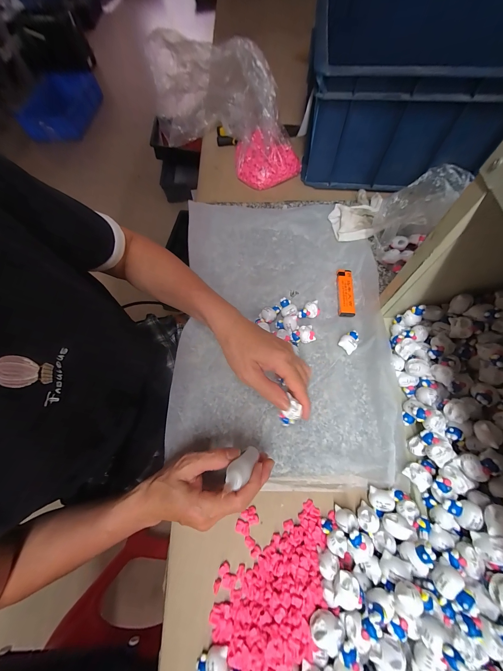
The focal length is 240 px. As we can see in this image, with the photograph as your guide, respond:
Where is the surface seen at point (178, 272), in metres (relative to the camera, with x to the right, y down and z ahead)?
(-0.098, -0.084, 0.320)

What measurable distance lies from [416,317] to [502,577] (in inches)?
10.26

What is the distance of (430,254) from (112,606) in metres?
1.08

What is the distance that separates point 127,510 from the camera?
25.6 cm

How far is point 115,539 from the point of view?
0.26 metres

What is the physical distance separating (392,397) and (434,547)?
0.494 feet

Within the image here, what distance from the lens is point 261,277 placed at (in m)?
0.41

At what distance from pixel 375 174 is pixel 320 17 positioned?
26.5 centimetres

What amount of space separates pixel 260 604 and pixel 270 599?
0.01 meters

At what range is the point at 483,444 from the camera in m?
0.26

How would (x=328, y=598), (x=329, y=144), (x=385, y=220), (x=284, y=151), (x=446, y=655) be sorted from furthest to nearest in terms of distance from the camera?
(x=284, y=151)
(x=329, y=144)
(x=385, y=220)
(x=328, y=598)
(x=446, y=655)

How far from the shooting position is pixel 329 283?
398mm

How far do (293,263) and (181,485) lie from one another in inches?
13.96

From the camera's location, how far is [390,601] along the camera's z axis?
0.726ft

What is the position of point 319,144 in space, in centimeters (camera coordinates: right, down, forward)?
(11.9, -33.2, 41.7)

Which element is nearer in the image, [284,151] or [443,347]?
[443,347]

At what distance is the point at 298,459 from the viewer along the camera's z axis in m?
0.30

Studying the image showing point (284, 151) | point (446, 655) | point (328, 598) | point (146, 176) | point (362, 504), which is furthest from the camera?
point (146, 176)

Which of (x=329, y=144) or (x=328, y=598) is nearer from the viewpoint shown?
(x=328, y=598)

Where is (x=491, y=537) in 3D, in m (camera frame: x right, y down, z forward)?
(0.218, 0.184, 0.218)

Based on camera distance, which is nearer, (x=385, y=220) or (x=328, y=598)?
(x=328, y=598)

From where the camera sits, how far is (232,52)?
0.41 meters

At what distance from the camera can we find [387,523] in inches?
10.00
